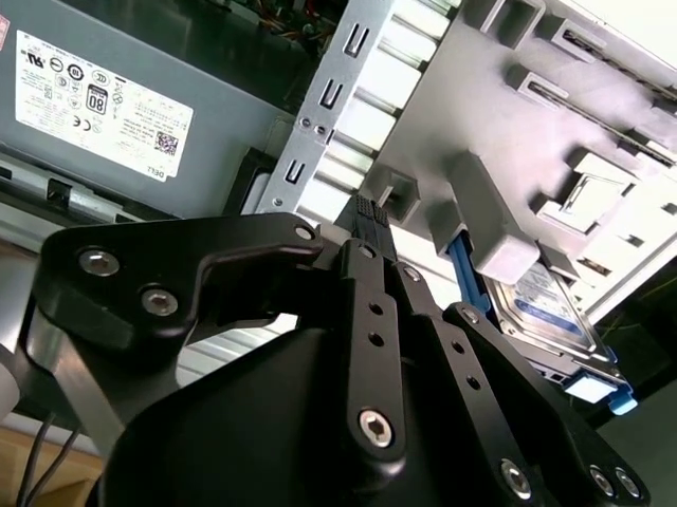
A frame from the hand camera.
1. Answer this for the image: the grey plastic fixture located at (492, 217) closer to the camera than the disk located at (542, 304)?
yep
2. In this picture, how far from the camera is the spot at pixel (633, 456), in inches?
Looks like 63.6 inches.
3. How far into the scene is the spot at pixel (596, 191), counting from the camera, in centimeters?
It's about 34.6 centimeters away.
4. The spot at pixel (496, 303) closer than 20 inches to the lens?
yep
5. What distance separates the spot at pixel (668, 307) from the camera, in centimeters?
It's 139.9 centimeters away.
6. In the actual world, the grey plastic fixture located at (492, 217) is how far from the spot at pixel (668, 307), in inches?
Just about 60.7 inches.
